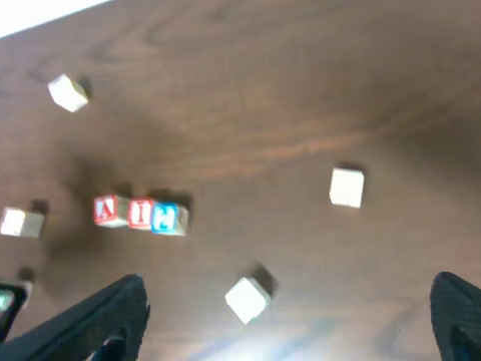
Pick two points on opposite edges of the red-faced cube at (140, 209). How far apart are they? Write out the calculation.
Real size ~ 3.7 cm
Edge pixels: (138, 229), (142, 197)
Size in pixels = sqrt((142 - 138)**2 + (229 - 197)**2) = 32 px
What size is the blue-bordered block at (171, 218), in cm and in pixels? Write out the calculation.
Real size ~ 4.0 cm
Edge pixels: (151, 217), (187, 220)
Size in pixels = sqrt((187 - 151)**2 + (220 - 217)**2) = 36 px
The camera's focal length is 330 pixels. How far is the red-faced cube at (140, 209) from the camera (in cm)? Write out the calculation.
Distance from the camera = focal length * real size / size in pixels = 330 * 3.7 / 32 = 38.2 cm
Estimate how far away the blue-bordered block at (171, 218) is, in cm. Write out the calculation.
Distance from the camera = focal length * real size / size in pixels = 330 * 4.0 / 36 = 36.7 cm
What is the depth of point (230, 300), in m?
0.328
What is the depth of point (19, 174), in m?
0.462
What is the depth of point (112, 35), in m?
0.502
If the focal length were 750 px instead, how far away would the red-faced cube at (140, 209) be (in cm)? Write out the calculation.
Distance from the camera = focal length * real size / size in pixels = 750 * 3.7 / 32 = 86.7 cm
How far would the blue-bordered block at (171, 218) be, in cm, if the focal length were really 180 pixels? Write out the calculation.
Distance from the camera = focal length * real size / size in pixels = 180 * 4.0 / 36 = 20.0 cm
